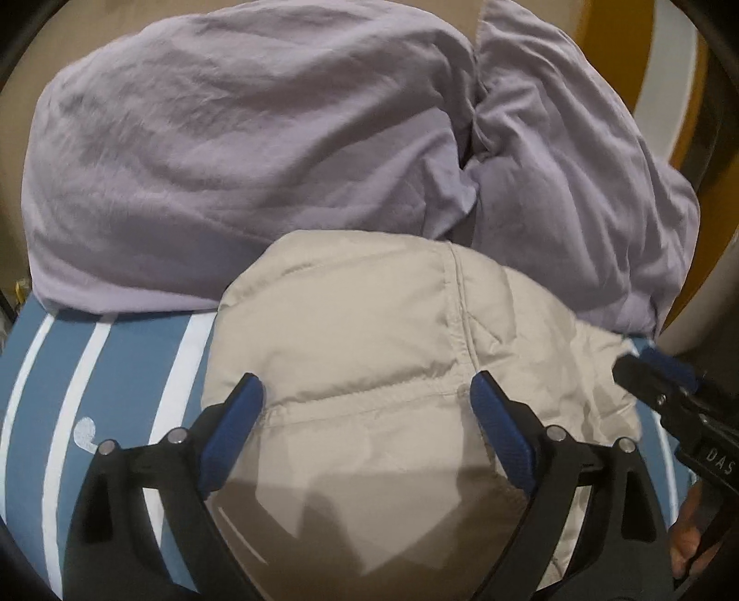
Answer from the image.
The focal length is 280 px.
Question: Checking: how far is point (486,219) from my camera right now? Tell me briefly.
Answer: Estimated at 26.2 centimetres.

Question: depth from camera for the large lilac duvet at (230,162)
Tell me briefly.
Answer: 17.5 centimetres, roughly.

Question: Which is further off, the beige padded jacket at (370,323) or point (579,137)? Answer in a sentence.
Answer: That's point (579,137).

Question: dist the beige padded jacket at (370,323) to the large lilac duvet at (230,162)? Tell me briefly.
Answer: Roughly 16.1 centimetres.

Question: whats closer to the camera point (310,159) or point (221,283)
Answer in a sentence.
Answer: Point (310,159) sits closer.

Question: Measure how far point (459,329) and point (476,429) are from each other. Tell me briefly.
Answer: Just about 4.7 centimetres.

